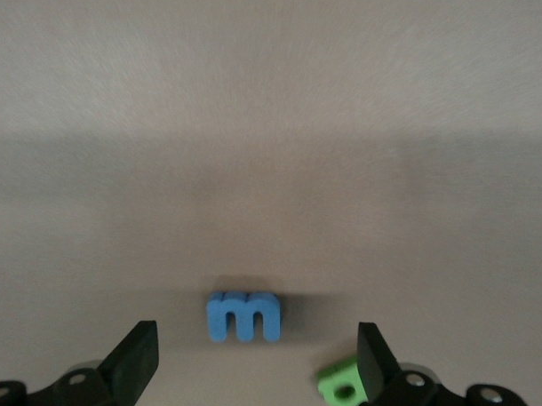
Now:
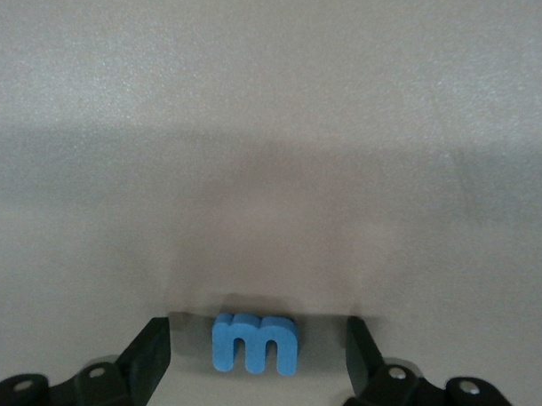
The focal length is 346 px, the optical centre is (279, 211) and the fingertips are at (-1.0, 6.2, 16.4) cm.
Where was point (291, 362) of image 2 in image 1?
[276, 329]
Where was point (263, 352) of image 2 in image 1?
[251, 322]
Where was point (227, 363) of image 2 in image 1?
[220, 334]
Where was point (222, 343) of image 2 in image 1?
[216, 317]
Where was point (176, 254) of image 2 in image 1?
[172, 244]
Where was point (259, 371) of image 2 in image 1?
[248, 339]
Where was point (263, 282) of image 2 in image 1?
[248, 263]
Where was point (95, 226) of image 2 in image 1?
[100, 225]
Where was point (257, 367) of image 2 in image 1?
[246, 336]
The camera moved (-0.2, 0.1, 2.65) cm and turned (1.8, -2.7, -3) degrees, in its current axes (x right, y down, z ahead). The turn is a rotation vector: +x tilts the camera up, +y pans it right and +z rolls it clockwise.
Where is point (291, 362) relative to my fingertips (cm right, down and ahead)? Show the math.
Match in image 1: (276, 329)
Lens distortion: small
Corrected for the turn = (276, 329) rotated by (-1.8, 2.7, 3) degrees = (286, 341)
Parallax in y = 341 − 362 = -21 px
Pixels from centre = 341 − 211 = 130 px
Depth = (focal length × move down − pixels from centre × move ahead) / parallax = (346 × 0.1 − 130 × 2.65) / (-21) = (34.6 − 344.5) / (-21) = -309.9 / (-21) = 14.8 cm
Right of the camera = (x − centre x) × depth / focal length = (291 − 279) × 14.8 / 346 = 0.5 cm
Down from the camera = (y − centre y) × depth / focal length = (362 − 211) × 14.8 / 346 = 6.5 cm
From the fingertips = (right, down, depth) − fingertips = (0.5, 6.5, 14.8) − (-1.0, 6.2, 16.4) = (1.5, 0.3, -1.6) cm
If I closed now, would that point be between the fingertips? yes
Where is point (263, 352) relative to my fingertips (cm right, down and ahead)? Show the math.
Match in image 1: (251, 322)
Lens distortion: small
Corrected for the turn = (251, 322) rotated by (-1.8, 2.7, 3) degrees = (261, 333)
Parallax in y = 333 − 352 = -19 px
Pixels from centre = 333 − 211 = 122 px
Depth = (focal length × move down − pixels from centre × move ahead) / parallax = (346 × 0.1 − 122 × 2.65) / (-19) = (34.6 − 323.3) / (-19) = -288.7 / (-19) = 15.2 cm
Right of the camera = (x − centre x) × depth / focal length = (263 − 279) × 15.2 / 346 = -0.7 cm
Down from the camera = (y − centre y) × depth / focal length = (352 − 211) × 15.2 / 346 = 6.2 cm
From the fingertips = (right, down, depth) − fingertips = (-0.7, 6.2, 15.2) − (-1.0, 6.2, 16.4) = (0.3, 0.0, -1.2) cm
If I closed now, would that point be between the fingertips? yes
